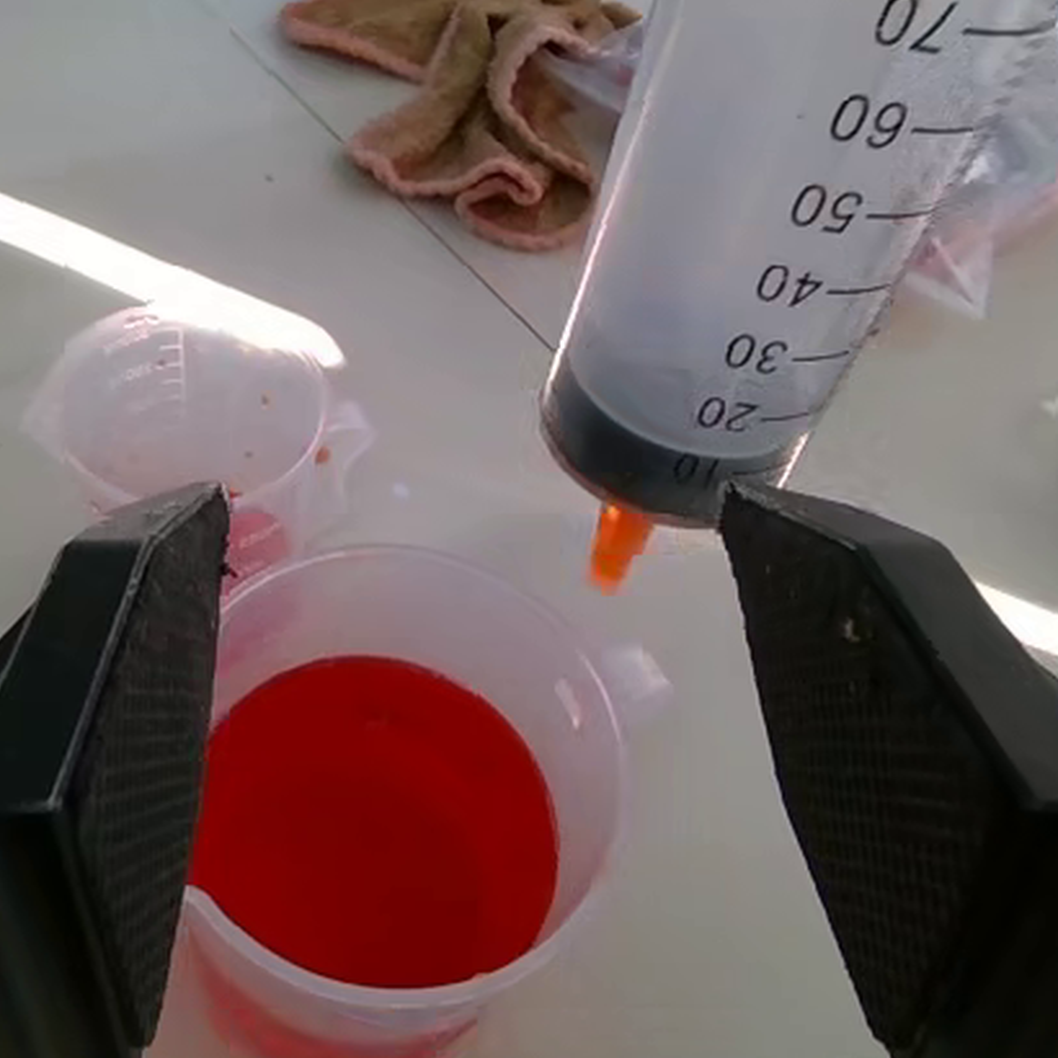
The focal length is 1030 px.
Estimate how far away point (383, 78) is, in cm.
56.2
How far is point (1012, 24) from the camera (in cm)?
10.6
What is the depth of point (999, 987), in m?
0.062
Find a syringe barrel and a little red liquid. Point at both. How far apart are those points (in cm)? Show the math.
Syringe barrel: at (855, 6), depth ≈ 10.7 cm
Little red liquid: at (442, 793), depth ≈ 24.4 cm
Offset across the image ≈ 13.1 cm
Depth offset = 24.4 − 10.7 = 13.7 cm
Total distance = √(offset across the image² + depth offset²) = √(13.1² + 13.7²) = 19.0 cm
